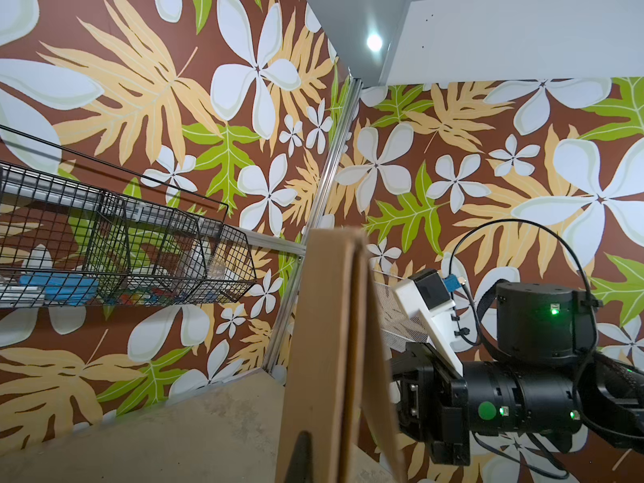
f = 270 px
From the lens, the spot at (236, 412) is about 61.8 centimetres away.
When the spot at (36, 409) and the spot at (488, 443) are compared by distance to the camera, the closer is the spot at (36, 409).
The distance from the camera to the spot at (180, 180) comes out to 49.8 centimetres.
From the camera's viewpoint, the closer of the spot at (577, 353) and the spot at (101, 390) is the spot at (577, 353).
